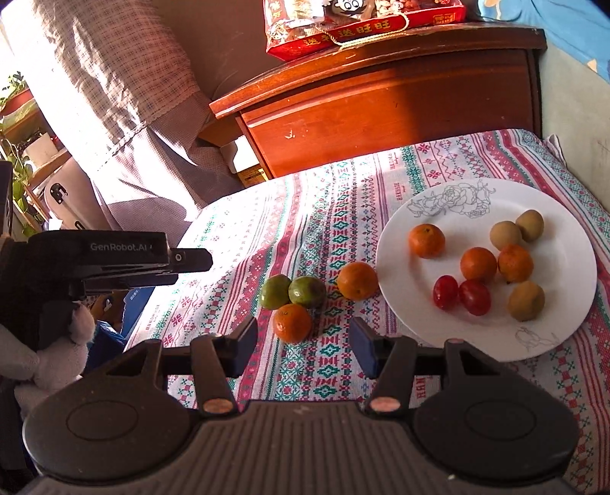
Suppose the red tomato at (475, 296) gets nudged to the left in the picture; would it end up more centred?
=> Yes
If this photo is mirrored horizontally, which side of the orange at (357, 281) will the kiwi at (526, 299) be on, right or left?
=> Left
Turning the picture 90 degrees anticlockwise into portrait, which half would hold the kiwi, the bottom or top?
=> Top
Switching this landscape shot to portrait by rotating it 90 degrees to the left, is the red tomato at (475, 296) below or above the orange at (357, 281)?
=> Above
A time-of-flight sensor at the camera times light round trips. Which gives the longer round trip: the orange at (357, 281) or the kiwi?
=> The orange
